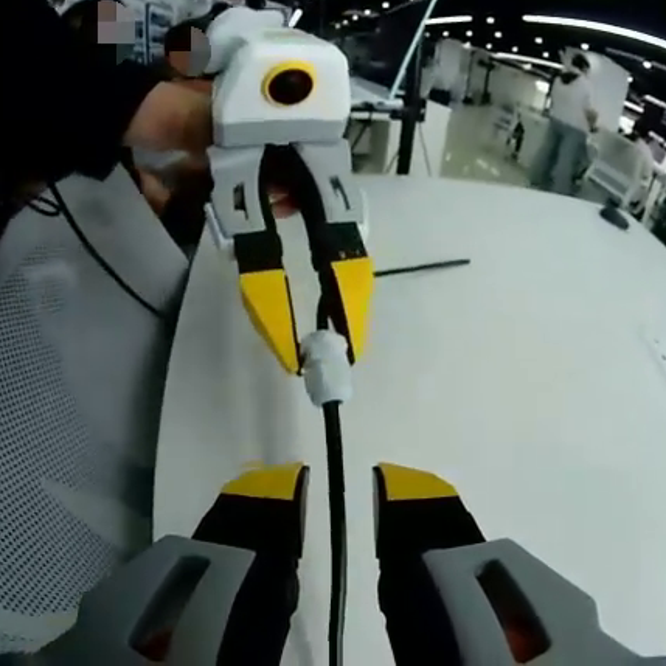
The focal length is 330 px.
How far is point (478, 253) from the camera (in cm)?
41.4
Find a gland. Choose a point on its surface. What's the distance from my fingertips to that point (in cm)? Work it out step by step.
Where the fingertips would meet: at (335, 455), depth ≈ 12.5 cm
Gland: at (323, 360), depth ≈ 13.6 cm
Ahead = object depth - fingertip depth = 13.6 - 12.5 = 1.1 cm
Right of the fingertips ≈ -0.5 cm
Down from the fingertips ≈ -3.8 cm
Straight-line distance = √(ahead² + right² + down²) = √(1.1² + (-0.5)² + (-3.8)²) = 4.0 cm
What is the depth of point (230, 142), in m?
0.160
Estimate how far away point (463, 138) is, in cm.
381.8
